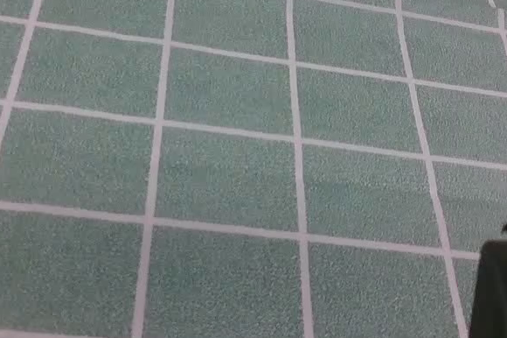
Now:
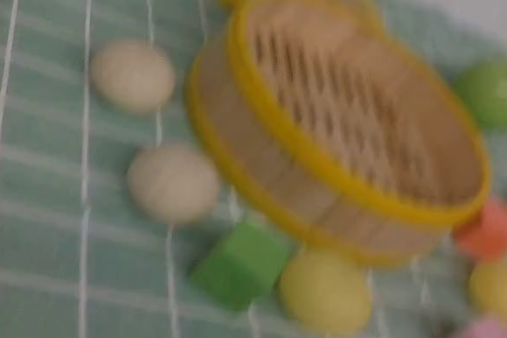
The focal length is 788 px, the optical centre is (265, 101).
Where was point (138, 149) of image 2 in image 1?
out of view
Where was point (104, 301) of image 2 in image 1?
out of view
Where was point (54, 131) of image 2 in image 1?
out of view
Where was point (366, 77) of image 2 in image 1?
out of view
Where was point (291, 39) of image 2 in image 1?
out of view
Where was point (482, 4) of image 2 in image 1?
out of view
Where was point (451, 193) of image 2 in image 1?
out of view
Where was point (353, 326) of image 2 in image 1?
out of view
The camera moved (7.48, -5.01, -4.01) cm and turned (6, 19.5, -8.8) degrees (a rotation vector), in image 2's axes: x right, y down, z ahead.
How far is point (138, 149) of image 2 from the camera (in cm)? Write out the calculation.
In image 1: out of view, so can't triangulate
Depth by eye: about 46.2 cm
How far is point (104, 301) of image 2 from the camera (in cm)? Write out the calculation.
In image 1: out of view, so can't triangulate
Depth by eye: about 37.3 cm
